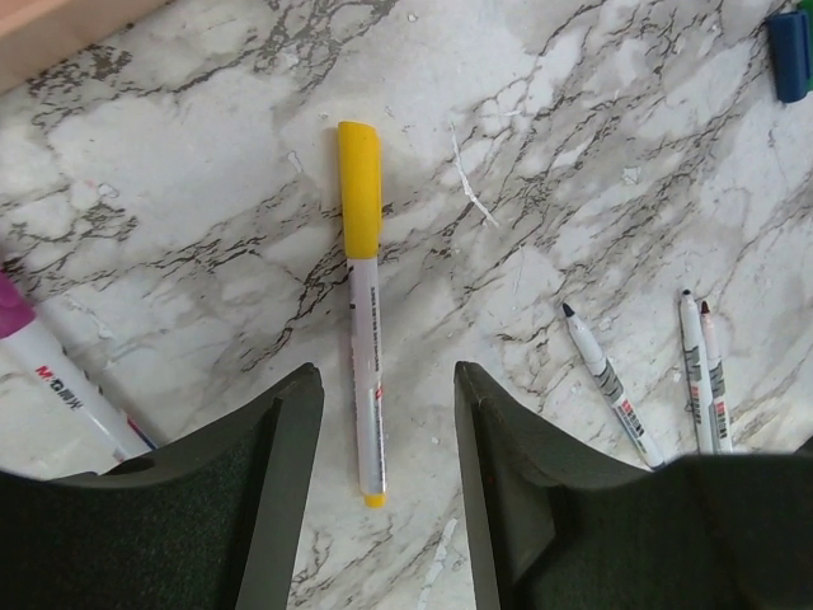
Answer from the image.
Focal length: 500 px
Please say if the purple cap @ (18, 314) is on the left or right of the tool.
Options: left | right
left
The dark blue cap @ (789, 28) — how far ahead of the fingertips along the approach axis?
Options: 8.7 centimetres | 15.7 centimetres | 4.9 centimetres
15.7 centimetres
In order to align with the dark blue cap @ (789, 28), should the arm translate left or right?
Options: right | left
right
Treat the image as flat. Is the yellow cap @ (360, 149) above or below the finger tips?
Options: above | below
above
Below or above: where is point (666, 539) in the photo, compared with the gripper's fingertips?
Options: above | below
below
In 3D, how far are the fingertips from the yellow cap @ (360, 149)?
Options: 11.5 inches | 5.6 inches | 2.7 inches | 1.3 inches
2.7 inches
